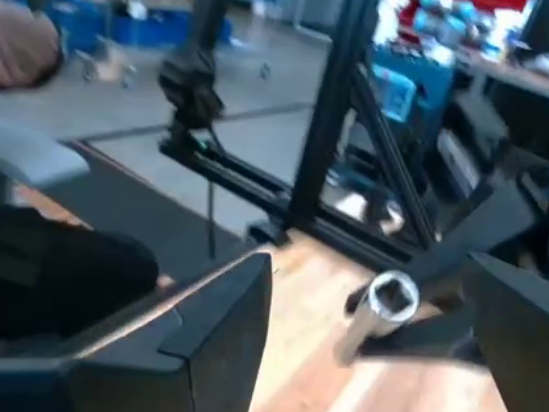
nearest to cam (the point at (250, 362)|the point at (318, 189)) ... The point at (250, 362).
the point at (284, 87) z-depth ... 13.9 feet.
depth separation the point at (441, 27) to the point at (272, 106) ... 4.9 feet.
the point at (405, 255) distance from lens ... 1.9 feet.
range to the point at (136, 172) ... 7.3 feet.
